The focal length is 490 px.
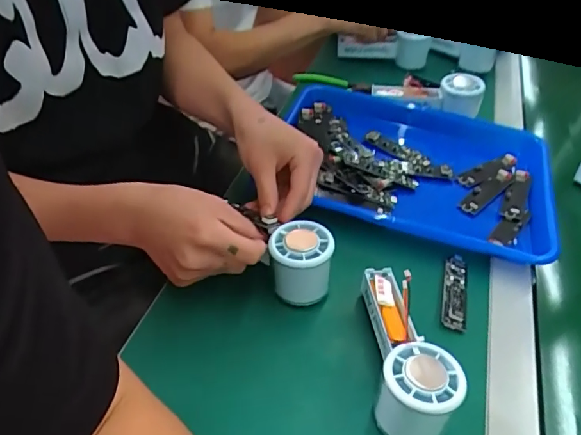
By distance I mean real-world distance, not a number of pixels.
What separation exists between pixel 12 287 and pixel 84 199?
0.210m

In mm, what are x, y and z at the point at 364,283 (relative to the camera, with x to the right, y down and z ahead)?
(69, 62, 464)

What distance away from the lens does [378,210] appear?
54.4cm

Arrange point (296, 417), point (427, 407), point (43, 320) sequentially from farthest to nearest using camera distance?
point (296, 417)
point (427, 407)
point (43, 320)

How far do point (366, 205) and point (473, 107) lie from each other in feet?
0.877

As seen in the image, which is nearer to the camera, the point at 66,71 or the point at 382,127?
the point at 66,71

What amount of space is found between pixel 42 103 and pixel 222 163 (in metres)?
0.314

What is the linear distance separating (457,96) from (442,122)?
0.041 metres

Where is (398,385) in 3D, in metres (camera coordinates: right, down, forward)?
(0.076, 0.119, 0.349)

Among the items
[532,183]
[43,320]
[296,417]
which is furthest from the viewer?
[532,183]

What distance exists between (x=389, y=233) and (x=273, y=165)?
148 mm

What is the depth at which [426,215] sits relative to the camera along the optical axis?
0.552 metres

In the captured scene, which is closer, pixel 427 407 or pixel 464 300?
pixel 427 407

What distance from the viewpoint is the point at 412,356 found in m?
0.364

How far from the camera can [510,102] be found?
1.148 meters

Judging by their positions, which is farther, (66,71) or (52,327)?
(66,71)

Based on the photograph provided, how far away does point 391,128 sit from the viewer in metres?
0.672

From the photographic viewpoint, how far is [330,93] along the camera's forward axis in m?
0.718

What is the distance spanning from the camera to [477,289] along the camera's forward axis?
1.614 ft

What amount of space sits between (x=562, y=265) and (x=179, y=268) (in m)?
0.533

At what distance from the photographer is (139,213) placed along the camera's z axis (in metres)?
0.409

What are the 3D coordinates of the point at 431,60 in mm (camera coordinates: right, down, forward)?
(248, -277, 871)

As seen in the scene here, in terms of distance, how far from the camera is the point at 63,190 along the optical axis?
45.2 centimetres
